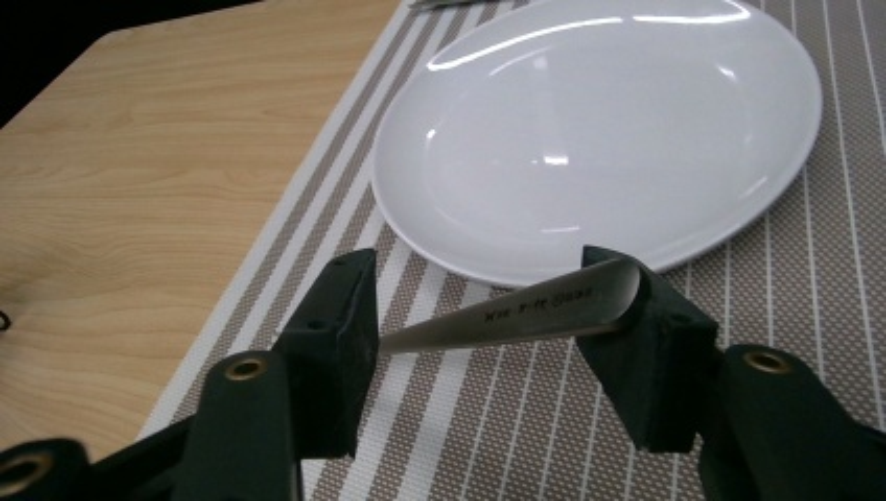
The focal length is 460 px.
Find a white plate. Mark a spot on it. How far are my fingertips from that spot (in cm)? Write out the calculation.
Where the fingertips would meet: at (478, 276), depth ≈ 11.2 cm
White plate: at (604, 124), depth ≈ 22.8 cm
Forward = object depth - fingertip depth = 22.8 - 11.2 = 11.6 cm
Right of the fingertips ≈ 7.3 cm
Down from the fingertips ≈ -7.0 cm
Straight-line distance = √(forward² + right² + down²) = √(11.6² + 7.3² + (-7.0)²) = 15.4 cm
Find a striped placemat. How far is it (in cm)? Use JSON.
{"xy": [490, 422], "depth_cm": 16.7}
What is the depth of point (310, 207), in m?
0.269
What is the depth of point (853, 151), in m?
0.181
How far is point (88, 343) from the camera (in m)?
0.266
